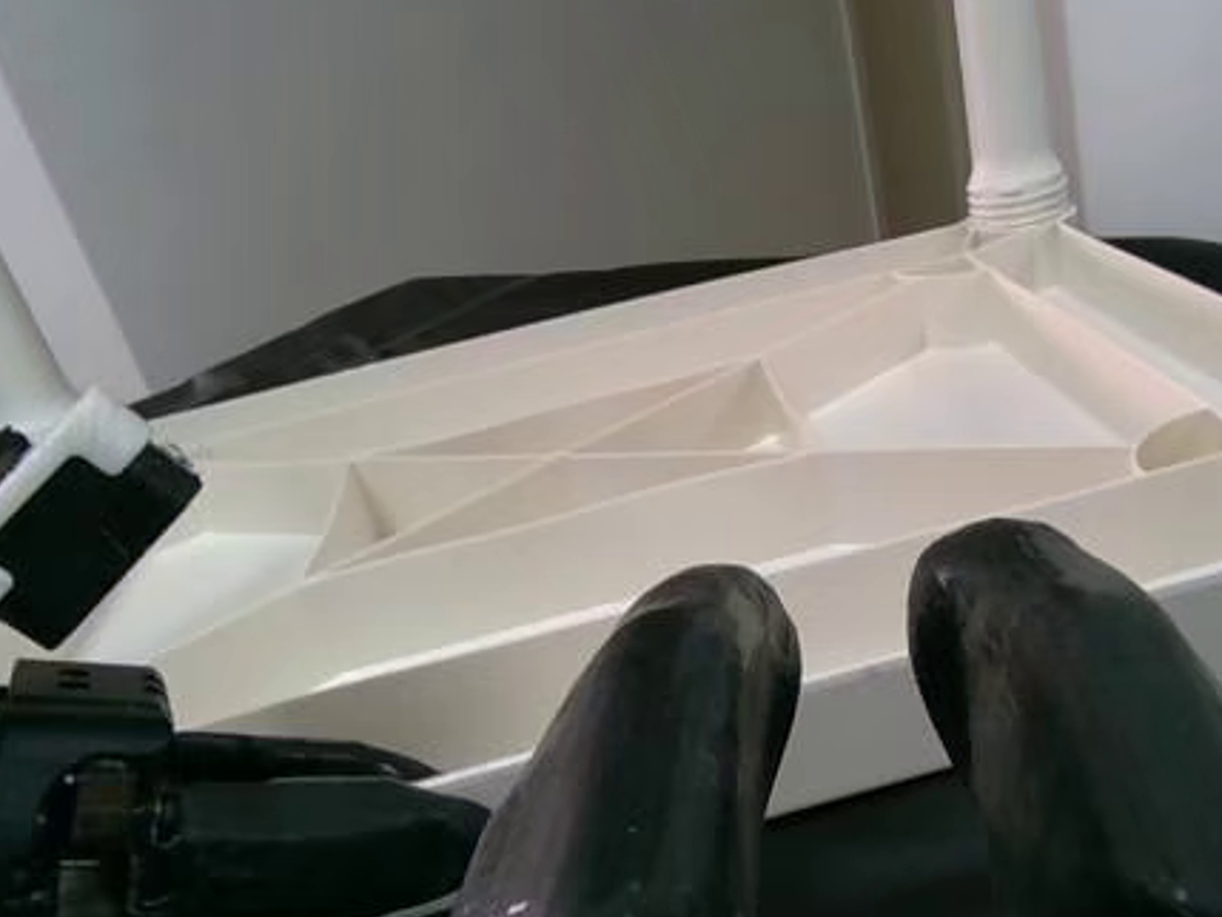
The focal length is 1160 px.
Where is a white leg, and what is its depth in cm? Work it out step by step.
Pixel: (1018, 172)
Edges: (959, 30), (1039, 24)
Span in pixels = √((1039 − 959)² + (30 − 24)²) = 80 px
Real span ≈ 3.3 cm
Depth = focal length × real span ÷ span in pixels = 1160 × 3.3 ÷ 80 = 47.9 cm
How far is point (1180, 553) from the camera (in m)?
0.272
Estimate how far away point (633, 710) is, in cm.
7.1
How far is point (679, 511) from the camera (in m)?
0.320
